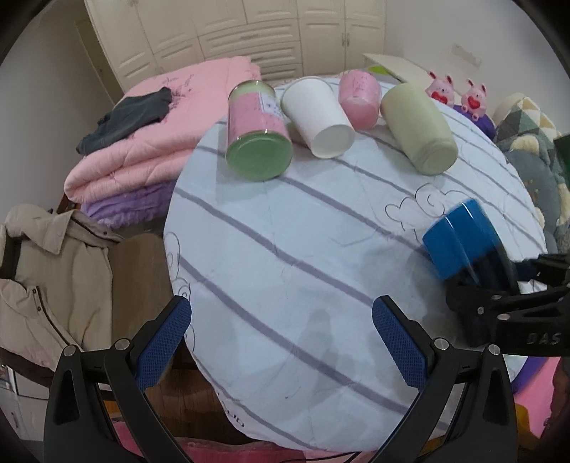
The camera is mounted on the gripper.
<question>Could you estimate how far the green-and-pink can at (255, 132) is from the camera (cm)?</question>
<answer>around 17.8 cm</answer>
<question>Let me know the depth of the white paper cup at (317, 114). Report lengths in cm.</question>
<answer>around 19.8 cm</answer>
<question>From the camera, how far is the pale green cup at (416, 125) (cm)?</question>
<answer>around 18.3 cm</answer>
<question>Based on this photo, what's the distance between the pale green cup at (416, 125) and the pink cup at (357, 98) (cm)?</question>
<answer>around 8.0 cm</answer>
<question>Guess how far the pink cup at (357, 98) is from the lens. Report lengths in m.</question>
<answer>around 0.217 m</answer>
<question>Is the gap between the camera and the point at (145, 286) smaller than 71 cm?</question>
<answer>yes</answer>
